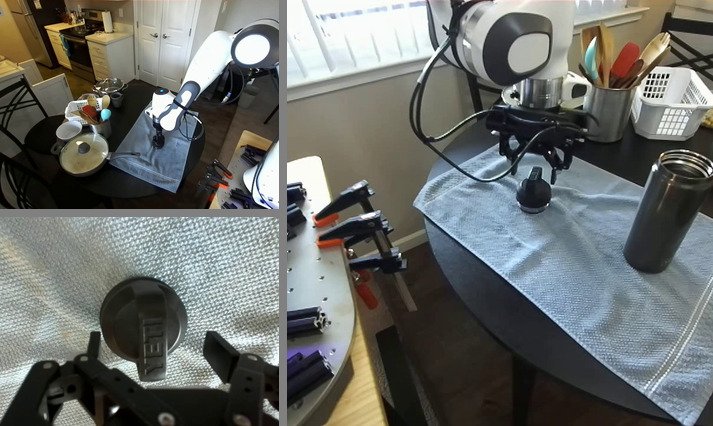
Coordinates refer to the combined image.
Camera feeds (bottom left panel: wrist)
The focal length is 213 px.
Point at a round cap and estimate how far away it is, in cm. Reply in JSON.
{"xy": [125, 324], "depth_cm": 16.3}
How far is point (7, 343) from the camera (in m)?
0.238
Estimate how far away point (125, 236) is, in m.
0.200
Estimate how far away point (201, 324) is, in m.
0.232
